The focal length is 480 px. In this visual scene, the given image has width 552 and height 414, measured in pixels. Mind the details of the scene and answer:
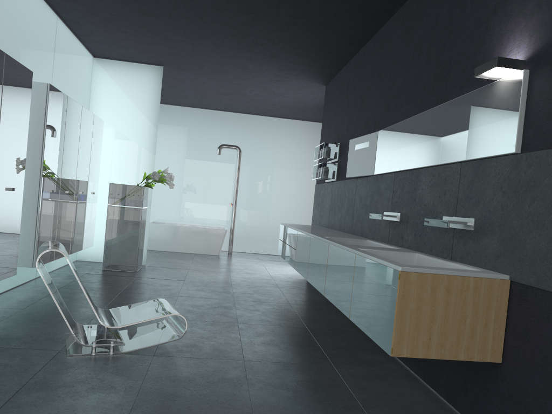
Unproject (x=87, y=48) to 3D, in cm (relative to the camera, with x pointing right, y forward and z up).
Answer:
(-327, 830, 294)

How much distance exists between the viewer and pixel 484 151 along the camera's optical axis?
3.41 meters

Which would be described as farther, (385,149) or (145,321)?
(385,149)

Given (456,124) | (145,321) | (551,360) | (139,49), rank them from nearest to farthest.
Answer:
(551,360)
(456,124)
(145,321)
(139,49)

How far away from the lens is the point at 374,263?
3.39m

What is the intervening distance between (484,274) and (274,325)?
2998mm

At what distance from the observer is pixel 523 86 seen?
3037 millimetres

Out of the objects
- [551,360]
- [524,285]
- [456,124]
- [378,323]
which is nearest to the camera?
[551,360]

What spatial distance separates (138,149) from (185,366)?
5.91 metres

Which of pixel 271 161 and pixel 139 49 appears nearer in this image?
pixel 139 49

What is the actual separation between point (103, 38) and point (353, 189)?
4671 millimetres

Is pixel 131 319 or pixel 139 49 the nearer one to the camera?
pixel 131 319

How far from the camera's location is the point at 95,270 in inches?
318

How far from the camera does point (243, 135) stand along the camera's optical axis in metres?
13.0

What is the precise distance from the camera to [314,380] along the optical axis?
3.88 metres

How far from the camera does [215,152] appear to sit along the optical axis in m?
12.9

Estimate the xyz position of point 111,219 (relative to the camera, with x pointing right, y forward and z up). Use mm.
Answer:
(-2809, 8179, -29)

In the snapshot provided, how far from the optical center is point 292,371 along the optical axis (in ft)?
13.2

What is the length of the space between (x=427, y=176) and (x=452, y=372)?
170 centimetres

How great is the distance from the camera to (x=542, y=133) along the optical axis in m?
2.86

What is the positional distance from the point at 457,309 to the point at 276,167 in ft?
34.1

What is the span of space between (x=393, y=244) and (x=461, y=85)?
178cm

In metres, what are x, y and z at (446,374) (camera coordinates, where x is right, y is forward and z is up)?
(1.33, 3.73, -1.22)
